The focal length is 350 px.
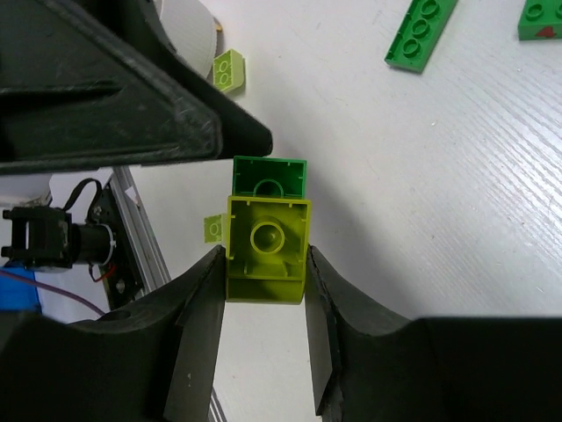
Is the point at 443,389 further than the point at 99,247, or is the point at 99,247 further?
the point at 99,247

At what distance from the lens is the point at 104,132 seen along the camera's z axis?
0.109 metres

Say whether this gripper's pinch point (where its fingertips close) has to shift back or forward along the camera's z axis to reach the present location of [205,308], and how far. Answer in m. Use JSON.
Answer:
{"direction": "back", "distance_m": 0.050}

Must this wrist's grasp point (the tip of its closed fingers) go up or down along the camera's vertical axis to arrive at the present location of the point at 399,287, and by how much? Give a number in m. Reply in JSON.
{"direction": "down", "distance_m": 0.040}

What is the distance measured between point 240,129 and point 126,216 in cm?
44.4

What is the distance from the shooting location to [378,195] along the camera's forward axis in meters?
0.295

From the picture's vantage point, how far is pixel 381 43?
0.307 m

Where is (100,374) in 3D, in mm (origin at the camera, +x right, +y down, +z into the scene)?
(-26, 23, 49)

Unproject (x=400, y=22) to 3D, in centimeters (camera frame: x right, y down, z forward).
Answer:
(10.5, -16.9, 29.8)

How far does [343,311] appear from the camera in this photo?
7.9 cm

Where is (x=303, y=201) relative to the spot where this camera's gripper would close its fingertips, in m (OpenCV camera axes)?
(0.015, -0.022, -0.014)

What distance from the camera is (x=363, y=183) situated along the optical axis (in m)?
0.304

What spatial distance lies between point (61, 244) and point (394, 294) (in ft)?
1.384

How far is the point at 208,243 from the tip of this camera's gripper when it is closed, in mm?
285

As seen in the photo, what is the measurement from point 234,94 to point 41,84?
0.332m

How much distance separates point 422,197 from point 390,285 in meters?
0.075

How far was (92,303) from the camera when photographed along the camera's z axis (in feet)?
1.911

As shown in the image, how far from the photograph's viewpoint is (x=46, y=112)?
110 mm

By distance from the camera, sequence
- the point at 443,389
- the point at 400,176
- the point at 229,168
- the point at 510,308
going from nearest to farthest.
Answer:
the point at 443,389 → the point at 510,308 → the point at 400,176 → the point at 229,168

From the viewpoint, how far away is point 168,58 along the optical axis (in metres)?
0.175

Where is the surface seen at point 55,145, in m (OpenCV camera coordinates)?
(-0.074, -0.023, 0.111)

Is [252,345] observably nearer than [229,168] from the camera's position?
Yes

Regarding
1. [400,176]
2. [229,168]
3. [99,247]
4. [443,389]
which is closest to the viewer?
[443,389]

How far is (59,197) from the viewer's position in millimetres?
716

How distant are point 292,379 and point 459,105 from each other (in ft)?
0.917

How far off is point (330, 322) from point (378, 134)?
0.841 ft

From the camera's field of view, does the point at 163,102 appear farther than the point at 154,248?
No
